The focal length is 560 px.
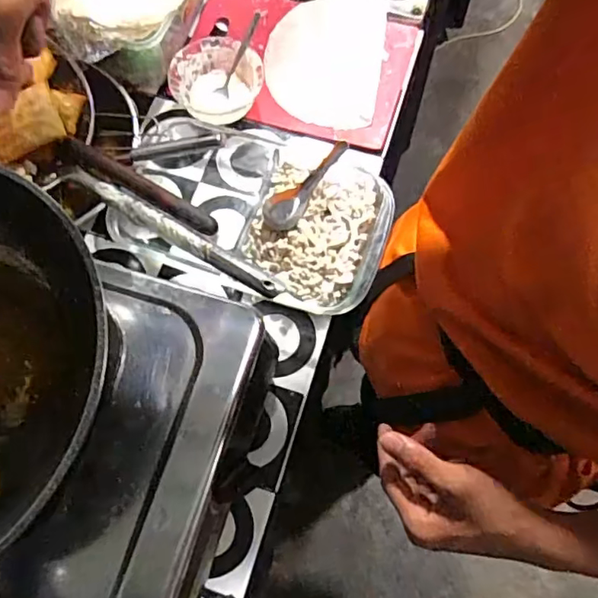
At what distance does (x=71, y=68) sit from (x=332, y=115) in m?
0.302

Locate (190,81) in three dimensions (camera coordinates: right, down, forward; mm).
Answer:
(-133, -266, 667)

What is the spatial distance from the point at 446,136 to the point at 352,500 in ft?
3.135

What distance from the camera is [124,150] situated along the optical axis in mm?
598

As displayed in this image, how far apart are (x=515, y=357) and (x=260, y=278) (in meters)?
0.228

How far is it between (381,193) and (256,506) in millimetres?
350

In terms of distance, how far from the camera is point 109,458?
18.01 inches

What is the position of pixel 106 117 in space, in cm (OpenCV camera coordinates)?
(-21.6, -20.4, 61.1)

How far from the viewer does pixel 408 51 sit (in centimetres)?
69.7

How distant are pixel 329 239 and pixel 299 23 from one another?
0.318 m

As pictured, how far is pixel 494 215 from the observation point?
0.403 meters

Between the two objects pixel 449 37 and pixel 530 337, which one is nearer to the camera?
pixel 530 337

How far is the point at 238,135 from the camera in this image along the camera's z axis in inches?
25.10

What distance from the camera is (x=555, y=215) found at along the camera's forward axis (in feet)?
1.149

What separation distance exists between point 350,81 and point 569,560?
1.799ft

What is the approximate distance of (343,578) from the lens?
1.253 m

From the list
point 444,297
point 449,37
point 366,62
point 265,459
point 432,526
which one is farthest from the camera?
point 449,37

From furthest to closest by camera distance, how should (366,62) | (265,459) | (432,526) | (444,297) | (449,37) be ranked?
(449,37) → (366,62) → (265,459) → (444,297) → (432,526)

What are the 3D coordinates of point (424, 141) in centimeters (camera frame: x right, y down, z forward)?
(33.4, -42.3, 149.3)

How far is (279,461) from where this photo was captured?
1.837 ft

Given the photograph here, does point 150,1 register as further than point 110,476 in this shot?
Yes

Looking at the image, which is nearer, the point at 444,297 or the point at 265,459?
the point at 444,297

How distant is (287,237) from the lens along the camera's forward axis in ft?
1.910
